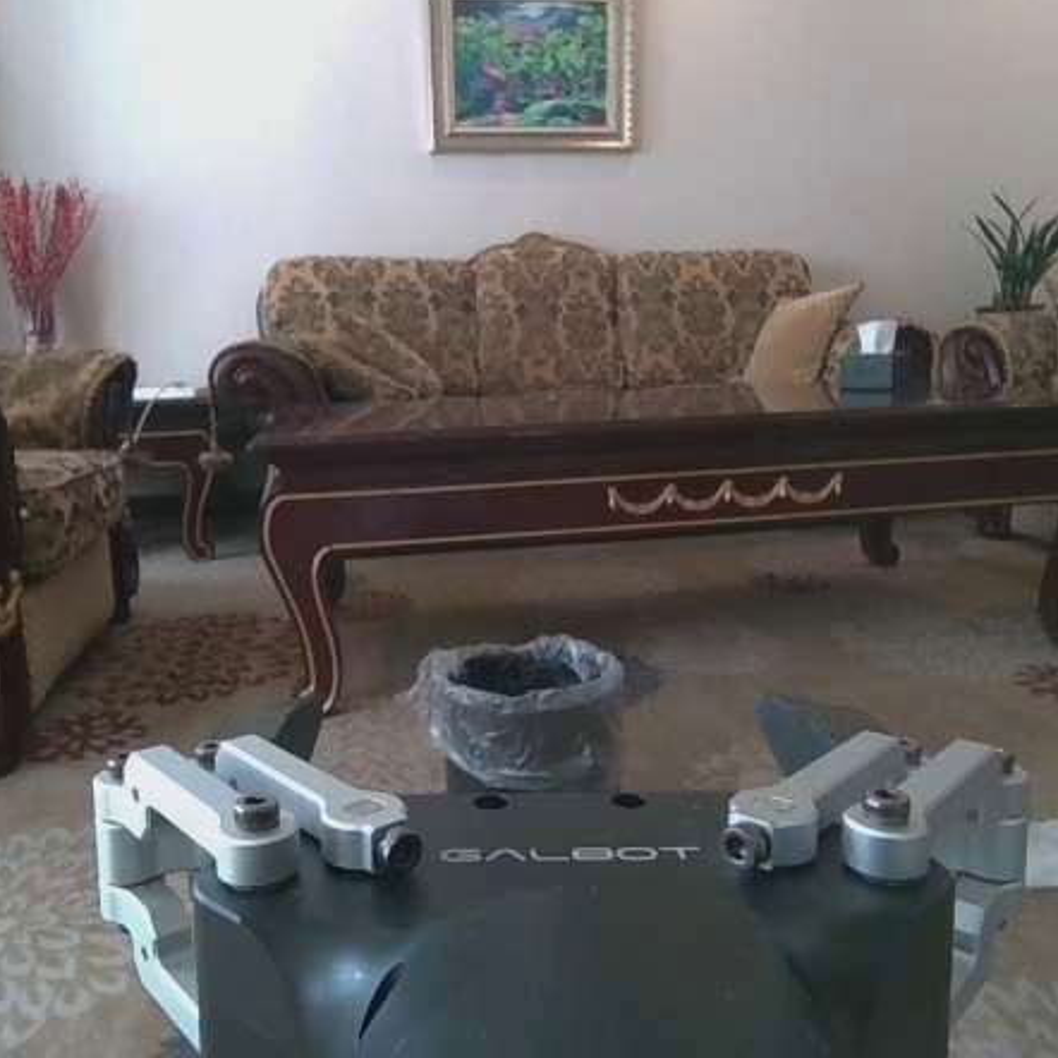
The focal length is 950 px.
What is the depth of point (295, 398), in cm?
280.3
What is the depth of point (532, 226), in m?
3.734
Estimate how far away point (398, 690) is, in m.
1.832
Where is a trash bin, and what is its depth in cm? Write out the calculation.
Location: (520, 716)
Edges: (422, 713), (616, 713)
Size in the image = 616 - 422 = 194 px
Real size ~ 23.2 cm
Depth = focal length * real size / size in the image = 950 * 23.2 / 194 = 113.6 cm
